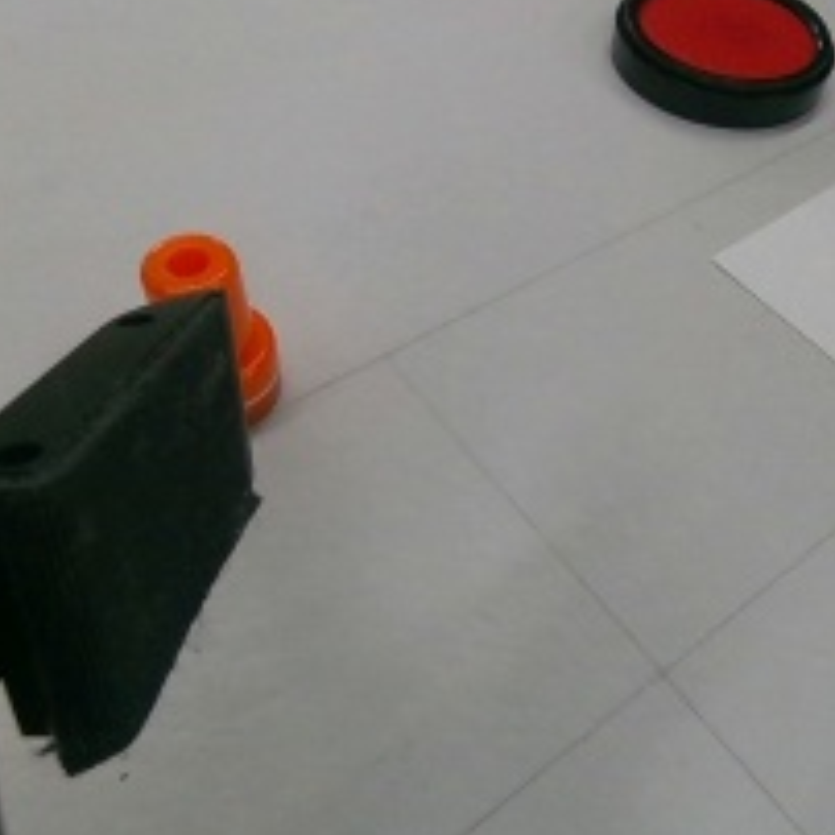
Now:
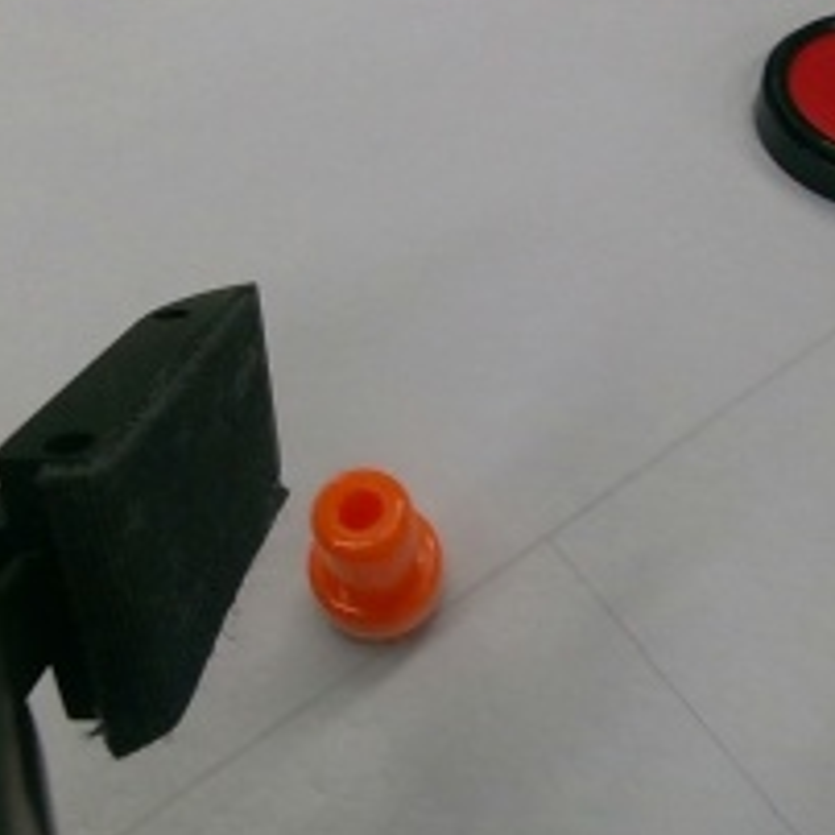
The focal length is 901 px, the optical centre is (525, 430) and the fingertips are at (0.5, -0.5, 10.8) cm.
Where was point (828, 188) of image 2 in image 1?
[673, 105]
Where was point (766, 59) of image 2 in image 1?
[620, 3]
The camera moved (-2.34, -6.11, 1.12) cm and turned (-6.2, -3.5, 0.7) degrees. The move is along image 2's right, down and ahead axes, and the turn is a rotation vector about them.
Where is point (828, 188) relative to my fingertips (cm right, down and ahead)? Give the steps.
Match in image 1: (673, 105)
Lens distortion: small
With the camera's turn undone = (673, 105) rotated by (6.2, 3.5, -0.7) degrees = (734, -17)
Disparity in y = -17 - 188 = -205 px
Pixels from centre = -17 - 430 = -447 px
Depth = (focal length * move down - pixels from centre * move ahead) / disparity = (901 * (-6.11) - (-447) * 1.12) / (-205) = (-5505.11 - (-500.64)) / (-205) = -5004.47 / (-205) = 24.4 cm
Right of the camera = (x - centre x) * depth / focal length = (828 - 525) * 24.4 / 901 = 8.2 cm
Down from the camera = (y - centre y) * depth / focal length = (188 - 430) * 24.4 / 901 = -6.6 cm
Offset = (right, down, depth) - fingertips = (8.2, -6.6, 24.4) - (0.5, -0.5, 10.8) = (7.7, -6.1, 13.6) cm
Would closing now pinch that exact spot? no
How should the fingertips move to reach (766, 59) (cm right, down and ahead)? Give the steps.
Match in image 1: (620, 3)
Lens distortion: small
With the camera's turn undone = (620, 3) rotated by (6.2, 3.5, -0.7) degrees = (677, -129)
Disparity in y = -129 - 59 = -188 px
Pixels from centre = -129 - 430 = -559 px
Depth = (focal length * move down - pixels from centre * move ahead) / disparity = (901 * (-6.11) - (-559) * 1.12) / (-188) = (-5505.11 - (-626.08)) / (-188) = -4879.03 / (-188) = 26.0 cm
Right of the camera = (x - centre x) * depth / focal length = (766 - 525) * 26.0 / 901 = 7.0 cm
Down from the camera = (y - centre y) * depth / focal length = (59 - 430) * 26.0 / 901 = -10.7 cm
Offset = (right, down, depth) - fingertips = (7.0, -10.7, 26.0) - (0.5, -0.5, 10.8) = (6.5, -10.2, 15.2) cm
Would closing now pinch that exact spot? no
